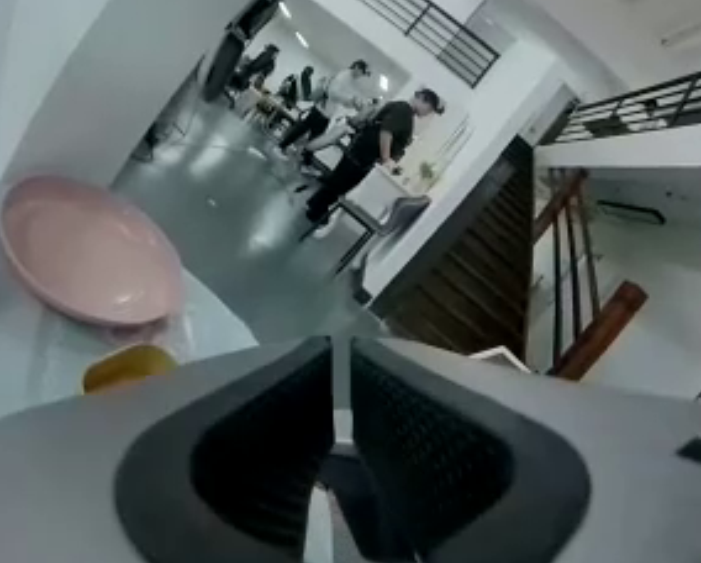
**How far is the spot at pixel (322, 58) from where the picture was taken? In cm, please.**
501.4

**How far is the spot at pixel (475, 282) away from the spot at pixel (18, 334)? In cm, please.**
304.9

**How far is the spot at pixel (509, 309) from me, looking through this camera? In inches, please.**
121.2

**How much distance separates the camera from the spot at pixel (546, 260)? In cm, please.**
367.1

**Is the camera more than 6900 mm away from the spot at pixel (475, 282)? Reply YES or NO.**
NO

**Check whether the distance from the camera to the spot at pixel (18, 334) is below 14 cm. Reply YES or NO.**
NO

